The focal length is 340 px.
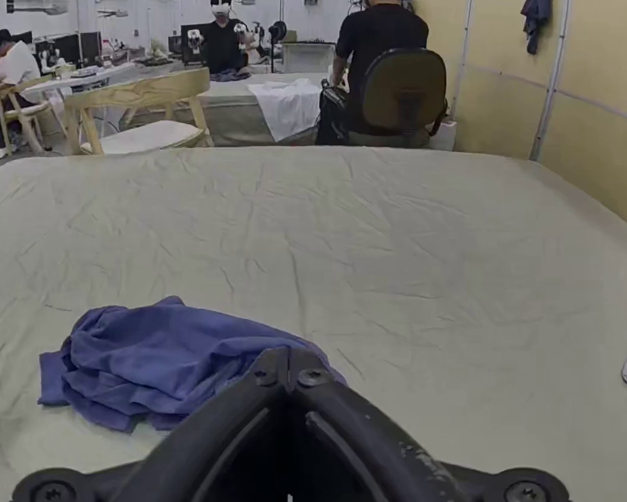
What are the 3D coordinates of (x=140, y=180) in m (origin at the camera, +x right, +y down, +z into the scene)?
(-0.445, -0.172, 0.789)

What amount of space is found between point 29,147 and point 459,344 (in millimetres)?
3822

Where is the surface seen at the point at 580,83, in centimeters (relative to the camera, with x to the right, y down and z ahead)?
(117.9, -67.1, 106.6)

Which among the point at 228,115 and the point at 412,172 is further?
the point at 228,115

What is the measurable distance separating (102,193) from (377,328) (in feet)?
2.309

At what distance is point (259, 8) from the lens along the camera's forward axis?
615.8 cm

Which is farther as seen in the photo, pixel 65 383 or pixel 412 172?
pixel 412 172

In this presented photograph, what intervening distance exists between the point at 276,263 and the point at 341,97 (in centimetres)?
122.4

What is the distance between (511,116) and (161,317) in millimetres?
1956

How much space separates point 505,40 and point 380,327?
198.2 centimetres

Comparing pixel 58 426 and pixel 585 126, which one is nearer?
pixel 58 426

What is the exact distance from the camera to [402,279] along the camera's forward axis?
51.9 cm

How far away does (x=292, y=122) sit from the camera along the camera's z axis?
191.2cm

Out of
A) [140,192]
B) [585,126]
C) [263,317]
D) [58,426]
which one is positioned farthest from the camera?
[585,126]

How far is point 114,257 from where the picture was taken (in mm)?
530

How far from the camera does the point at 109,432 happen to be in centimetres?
28.9

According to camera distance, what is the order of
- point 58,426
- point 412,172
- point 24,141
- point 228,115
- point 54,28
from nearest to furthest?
point 58,426, point 412,172, point 228,115, point 24,141, point 54,28

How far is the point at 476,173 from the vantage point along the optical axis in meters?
0.913

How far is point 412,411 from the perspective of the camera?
339mm

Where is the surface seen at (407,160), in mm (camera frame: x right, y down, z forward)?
(282, -262, 966)

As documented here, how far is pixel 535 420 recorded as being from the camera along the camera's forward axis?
0.312m

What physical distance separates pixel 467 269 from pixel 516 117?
4.962ft

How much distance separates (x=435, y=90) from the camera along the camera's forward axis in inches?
51.59
